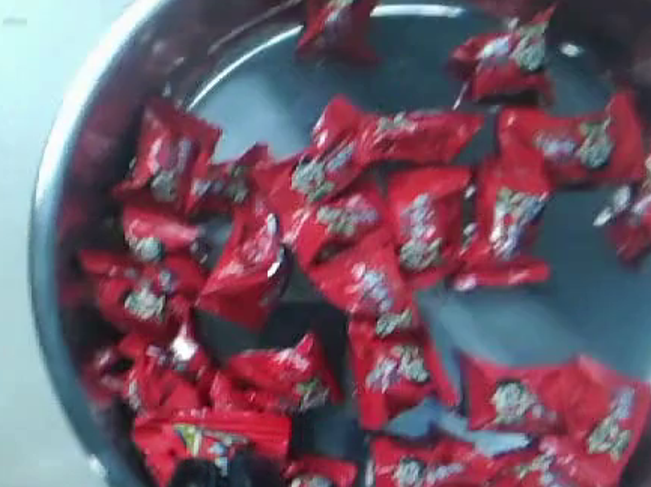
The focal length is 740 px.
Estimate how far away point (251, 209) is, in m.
0.243
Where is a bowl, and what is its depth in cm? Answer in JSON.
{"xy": [206, 45], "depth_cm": 25.1}
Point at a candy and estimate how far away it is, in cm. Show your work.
Position in the image: (496, 63)
Edge pixels: (453, 53), (546, 54)
Apparent size = sqrt((546 - 453)**2 + (54 - 53)**2) = 93 px
Physical size ~ 2.9 cm
Depth = focal length * physical size / apparent size = 740 * 2.9 / 93 = 23.1 cm
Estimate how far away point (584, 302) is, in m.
0.247
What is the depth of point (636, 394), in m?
0.228
